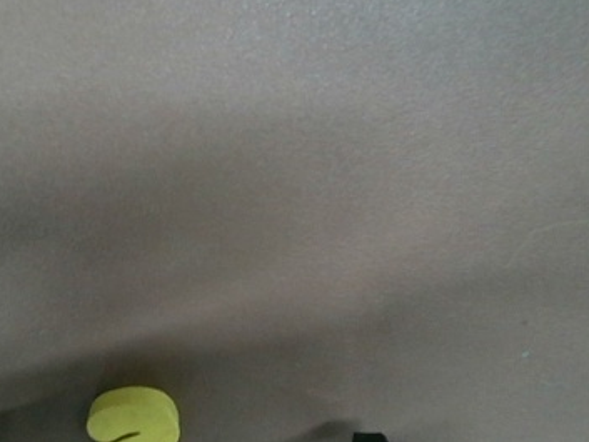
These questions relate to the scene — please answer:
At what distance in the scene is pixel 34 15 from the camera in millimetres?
123

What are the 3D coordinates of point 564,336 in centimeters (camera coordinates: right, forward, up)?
(6.3, 16.2, -2.7)

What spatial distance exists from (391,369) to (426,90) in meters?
0.064

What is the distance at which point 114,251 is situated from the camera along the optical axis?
13.8cm

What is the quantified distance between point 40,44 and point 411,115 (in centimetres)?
7.9

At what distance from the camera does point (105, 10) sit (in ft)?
0.413

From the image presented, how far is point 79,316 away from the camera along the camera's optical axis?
14.0cm

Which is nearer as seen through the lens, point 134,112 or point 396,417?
point 134,112

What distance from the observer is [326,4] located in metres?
0.133

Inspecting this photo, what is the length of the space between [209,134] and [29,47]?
4.1 centimetres

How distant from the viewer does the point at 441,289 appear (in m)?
0.153

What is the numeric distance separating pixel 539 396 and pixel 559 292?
26 mm

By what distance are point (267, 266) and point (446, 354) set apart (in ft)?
0.157

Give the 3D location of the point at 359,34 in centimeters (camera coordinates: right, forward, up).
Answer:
(1.3, 13.6, 3.9)

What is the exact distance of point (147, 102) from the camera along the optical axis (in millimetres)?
132

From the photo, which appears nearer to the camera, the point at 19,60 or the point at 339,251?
the point at 19,60

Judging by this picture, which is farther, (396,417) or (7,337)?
(396,417)

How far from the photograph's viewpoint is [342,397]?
156 mm

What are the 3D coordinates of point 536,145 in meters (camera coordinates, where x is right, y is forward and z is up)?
(0.052, 0.149, 0.017)

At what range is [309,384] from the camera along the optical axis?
153mm
